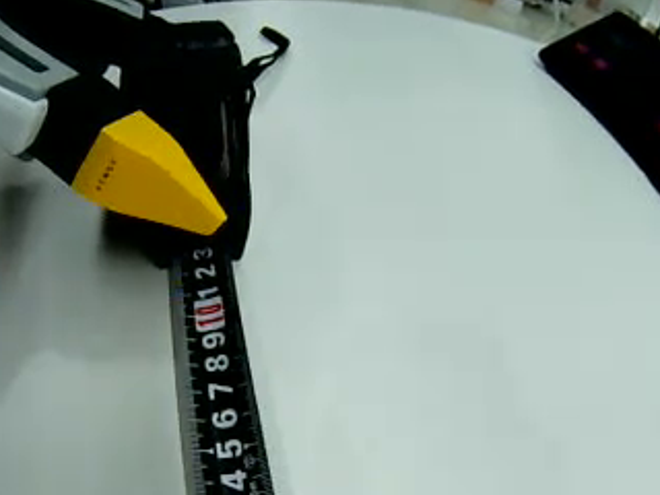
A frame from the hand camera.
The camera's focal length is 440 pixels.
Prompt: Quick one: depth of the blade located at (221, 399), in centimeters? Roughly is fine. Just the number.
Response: 12

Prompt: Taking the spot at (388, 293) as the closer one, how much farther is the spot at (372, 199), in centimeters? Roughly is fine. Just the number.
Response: 4

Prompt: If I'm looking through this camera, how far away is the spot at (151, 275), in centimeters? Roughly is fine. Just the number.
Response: 17

